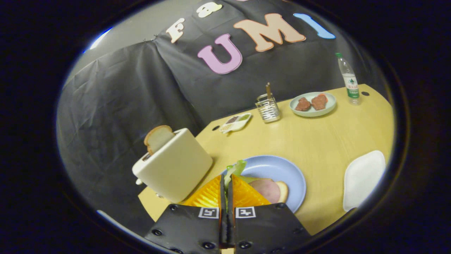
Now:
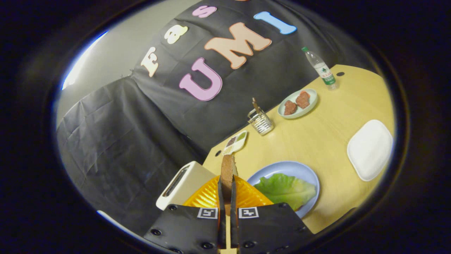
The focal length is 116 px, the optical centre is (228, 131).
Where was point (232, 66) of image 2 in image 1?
[257, 48]
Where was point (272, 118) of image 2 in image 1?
[282, 109]
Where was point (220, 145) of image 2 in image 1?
[221, 120]
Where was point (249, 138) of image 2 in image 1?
[251, 121]
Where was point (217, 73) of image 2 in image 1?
[239, 51]
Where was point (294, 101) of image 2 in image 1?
[309, 99]
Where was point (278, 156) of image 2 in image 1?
[274, 148]
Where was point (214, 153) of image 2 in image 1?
[211, 127]
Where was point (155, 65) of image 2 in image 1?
[179, 33]
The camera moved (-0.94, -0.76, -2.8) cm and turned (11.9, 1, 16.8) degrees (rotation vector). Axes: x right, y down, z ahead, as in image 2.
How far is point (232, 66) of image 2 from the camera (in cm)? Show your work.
Same point in image 1: (257, 48)
Lens distortion: too large to triangulate
Depth ≈ 65.6 cm
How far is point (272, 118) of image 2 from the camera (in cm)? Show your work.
Same point in image 1: (282, 109)
Lens distortion: too large to triangulate
Depth ≈ 56.6 cm
